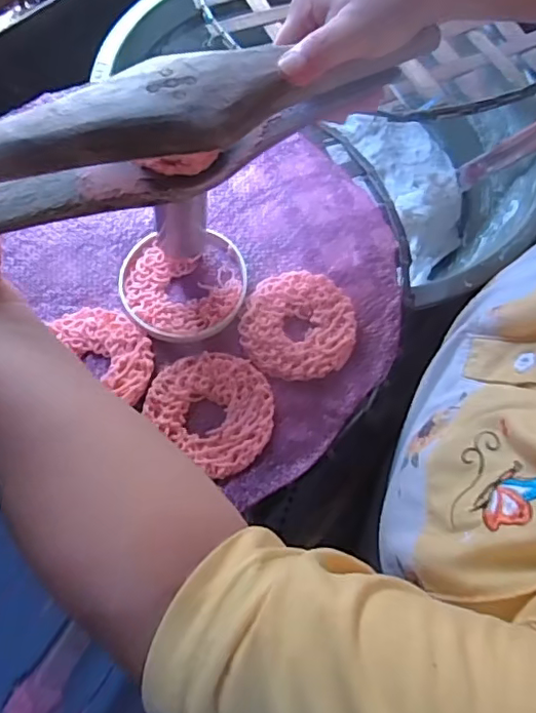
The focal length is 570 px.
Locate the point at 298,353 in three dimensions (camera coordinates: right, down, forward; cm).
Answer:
(2.0, -0.4, 37.8)

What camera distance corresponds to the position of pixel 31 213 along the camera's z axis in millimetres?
284

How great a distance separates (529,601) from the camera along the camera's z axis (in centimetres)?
20.6

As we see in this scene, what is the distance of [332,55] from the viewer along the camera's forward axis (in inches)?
11.20

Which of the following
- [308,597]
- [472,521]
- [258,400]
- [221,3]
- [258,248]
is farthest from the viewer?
[221,3]

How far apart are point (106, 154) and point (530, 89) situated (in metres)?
0.406

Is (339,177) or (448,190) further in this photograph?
(448,190)

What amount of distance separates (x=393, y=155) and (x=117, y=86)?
15.82 inches

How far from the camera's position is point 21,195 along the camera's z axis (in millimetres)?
285

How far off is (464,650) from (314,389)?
21.4 cm

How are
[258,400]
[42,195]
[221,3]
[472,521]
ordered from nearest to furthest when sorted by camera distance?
[472,521]
[42,195]
[258,400]
[221,3]

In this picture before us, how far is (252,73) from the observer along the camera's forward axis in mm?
281

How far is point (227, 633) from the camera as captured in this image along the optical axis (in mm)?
205

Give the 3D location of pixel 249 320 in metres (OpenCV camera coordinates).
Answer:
(-0.013, -0.026, 0.388)

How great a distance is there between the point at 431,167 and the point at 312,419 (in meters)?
0.366

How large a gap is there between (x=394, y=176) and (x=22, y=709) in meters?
0.565

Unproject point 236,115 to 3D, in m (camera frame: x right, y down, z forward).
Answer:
(-0.016, -0.123, 0.276)

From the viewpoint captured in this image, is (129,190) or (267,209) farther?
(267,209)

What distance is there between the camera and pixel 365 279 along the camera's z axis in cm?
40.7

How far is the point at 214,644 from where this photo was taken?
0.206m

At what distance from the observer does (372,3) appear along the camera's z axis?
28.3 cm

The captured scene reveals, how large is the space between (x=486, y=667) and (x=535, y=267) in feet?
0.772

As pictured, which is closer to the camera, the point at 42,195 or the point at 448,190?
the point at 42,195
